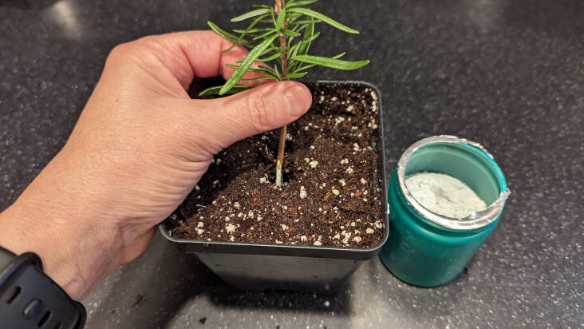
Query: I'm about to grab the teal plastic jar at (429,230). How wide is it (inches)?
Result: About 1.9 inches, judging by the image.
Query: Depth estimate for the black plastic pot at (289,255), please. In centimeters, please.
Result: 16.7 centimeters or so.
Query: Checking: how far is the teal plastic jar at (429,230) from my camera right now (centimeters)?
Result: The camera is 17.8 centimeters from the teal plastic jar at (429,230).
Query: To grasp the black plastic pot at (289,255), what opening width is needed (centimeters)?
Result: Somewhere near 8.7 centimeters.
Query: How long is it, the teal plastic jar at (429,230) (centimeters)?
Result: It's about 6.7 centimeters long.
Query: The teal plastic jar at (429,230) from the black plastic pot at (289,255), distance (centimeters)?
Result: ~5.9 centimeters
